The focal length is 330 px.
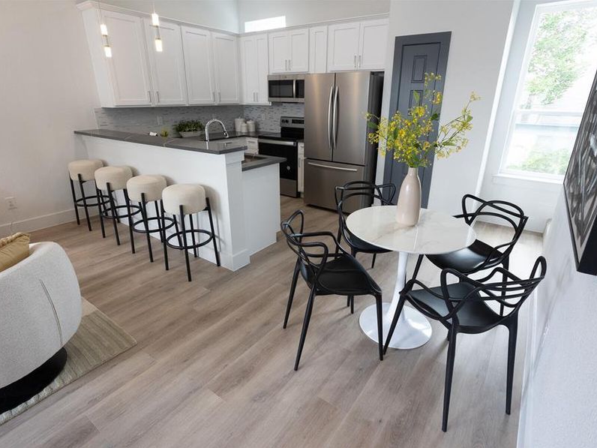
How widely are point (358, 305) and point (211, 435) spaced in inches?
54.5

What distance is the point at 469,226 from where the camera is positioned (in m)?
2.11

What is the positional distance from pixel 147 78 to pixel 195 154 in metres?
2.21

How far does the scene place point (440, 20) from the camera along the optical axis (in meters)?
3.35

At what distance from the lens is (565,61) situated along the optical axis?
11.7 feet

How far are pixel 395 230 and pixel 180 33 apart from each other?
4.44 metres

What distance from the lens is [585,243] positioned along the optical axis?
99 centimetres

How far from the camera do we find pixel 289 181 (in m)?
5.30

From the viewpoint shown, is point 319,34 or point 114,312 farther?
point 319,34

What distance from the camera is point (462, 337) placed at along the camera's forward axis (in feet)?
7.38

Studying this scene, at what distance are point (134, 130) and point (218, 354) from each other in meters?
3.86

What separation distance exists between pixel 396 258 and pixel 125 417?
2545mm

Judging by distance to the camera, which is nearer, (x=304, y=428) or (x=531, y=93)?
(x=304, y=428)

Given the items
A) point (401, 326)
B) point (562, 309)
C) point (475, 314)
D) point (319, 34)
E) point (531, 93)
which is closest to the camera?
point (562, 309)

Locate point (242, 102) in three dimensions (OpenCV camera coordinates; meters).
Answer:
(-0.97, -2.13, 5.81)

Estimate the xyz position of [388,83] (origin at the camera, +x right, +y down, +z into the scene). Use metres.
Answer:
(1.06, -1.65, 3.85)

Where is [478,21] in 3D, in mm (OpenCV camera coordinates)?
(1768, -1982, 3182)

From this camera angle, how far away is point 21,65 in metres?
3.63

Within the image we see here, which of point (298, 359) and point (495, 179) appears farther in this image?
point (495, 179)

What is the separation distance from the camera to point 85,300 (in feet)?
8.80

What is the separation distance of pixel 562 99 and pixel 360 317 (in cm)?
352

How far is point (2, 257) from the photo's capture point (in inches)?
64.8

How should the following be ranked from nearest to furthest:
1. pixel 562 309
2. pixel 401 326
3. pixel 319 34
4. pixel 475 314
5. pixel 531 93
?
pixel 562 309 < pixel 475 314 < pixel 401 326 < pixel 531 93 < pixel 319 34
